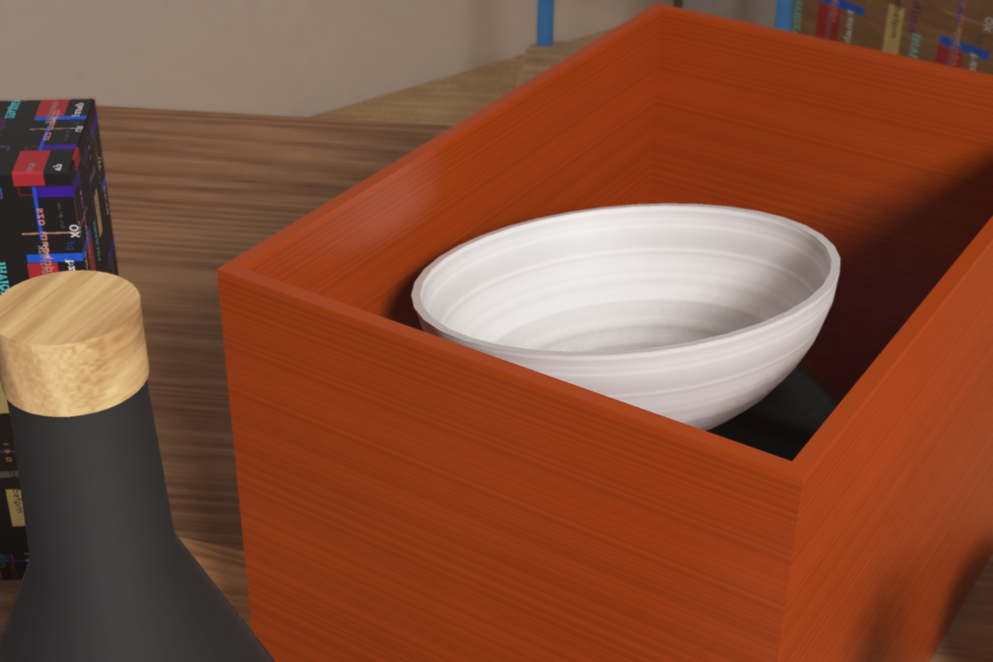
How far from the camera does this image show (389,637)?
1.735 feet

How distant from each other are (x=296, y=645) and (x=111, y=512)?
0.246 m

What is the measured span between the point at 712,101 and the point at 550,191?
0.101 metres

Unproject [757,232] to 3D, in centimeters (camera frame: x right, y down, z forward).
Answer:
(9.8, -3.7, 58.1)

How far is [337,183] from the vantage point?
3.436 feet

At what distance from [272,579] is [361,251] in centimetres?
12.1

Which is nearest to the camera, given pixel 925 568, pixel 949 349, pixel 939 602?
pixel 949 349

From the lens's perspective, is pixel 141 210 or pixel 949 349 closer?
pixel 949 349

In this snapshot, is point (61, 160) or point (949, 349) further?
point (61, 160)

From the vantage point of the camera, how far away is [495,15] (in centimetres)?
363.1

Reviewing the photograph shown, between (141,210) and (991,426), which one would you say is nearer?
(991,426)

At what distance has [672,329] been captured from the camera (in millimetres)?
594

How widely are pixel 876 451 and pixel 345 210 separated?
19.7 cm

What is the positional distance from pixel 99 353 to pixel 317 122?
0.842 m

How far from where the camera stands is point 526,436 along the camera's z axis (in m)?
0.450

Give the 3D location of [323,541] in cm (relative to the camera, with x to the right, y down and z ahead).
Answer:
(-5.9, 7.1, 52.5)

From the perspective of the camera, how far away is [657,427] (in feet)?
1.382

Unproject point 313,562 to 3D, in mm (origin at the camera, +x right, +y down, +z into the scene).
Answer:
(-63, 80, 534)

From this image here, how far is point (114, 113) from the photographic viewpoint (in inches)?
45.00

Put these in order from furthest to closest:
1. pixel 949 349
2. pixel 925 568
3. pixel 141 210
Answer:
pixel 141 210 → pixel 925 568 → pixel 949 349

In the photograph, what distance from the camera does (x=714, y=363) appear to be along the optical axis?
479 millimetres

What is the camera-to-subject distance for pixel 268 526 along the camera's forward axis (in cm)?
53.9

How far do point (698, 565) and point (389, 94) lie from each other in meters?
3.156
